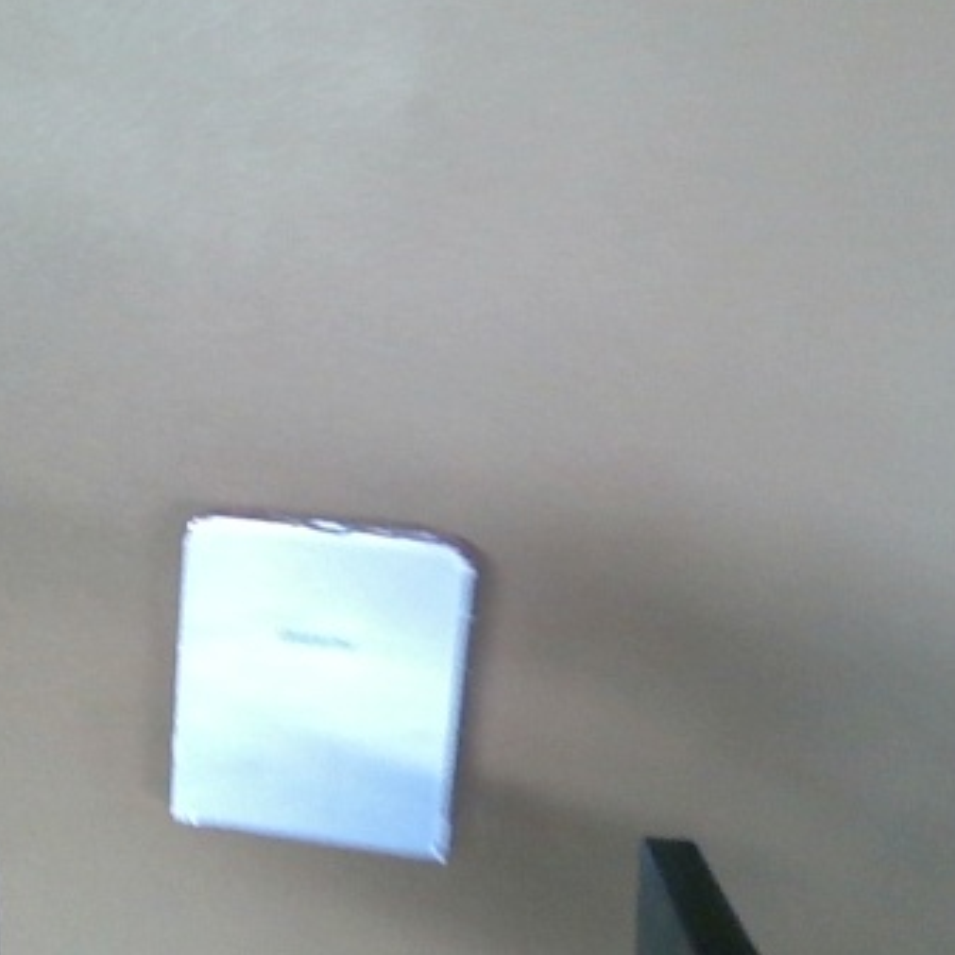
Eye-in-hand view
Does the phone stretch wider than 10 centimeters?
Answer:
Nope.
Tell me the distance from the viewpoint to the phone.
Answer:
28.2 centimeters.
